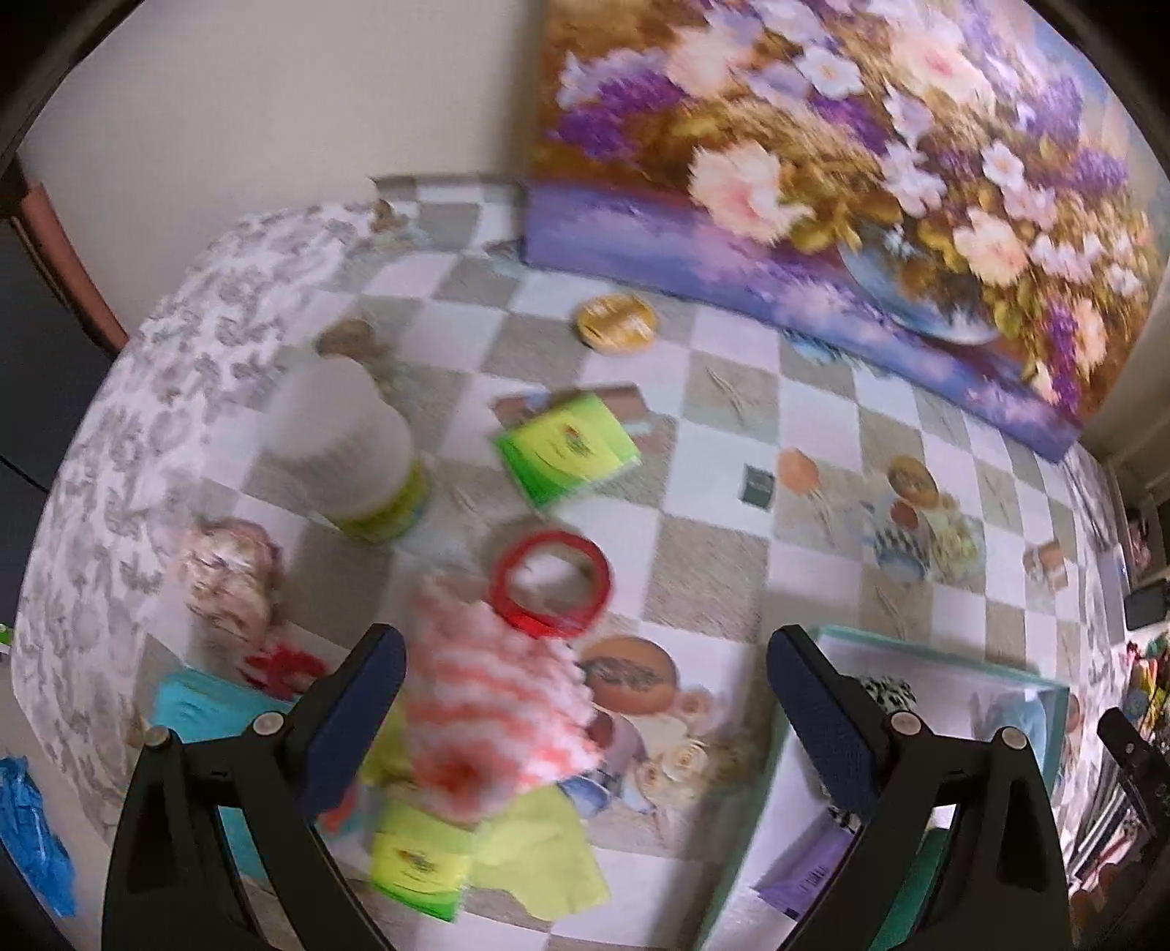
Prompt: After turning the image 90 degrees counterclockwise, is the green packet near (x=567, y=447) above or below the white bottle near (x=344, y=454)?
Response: above

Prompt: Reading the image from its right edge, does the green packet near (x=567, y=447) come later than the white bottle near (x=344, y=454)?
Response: no

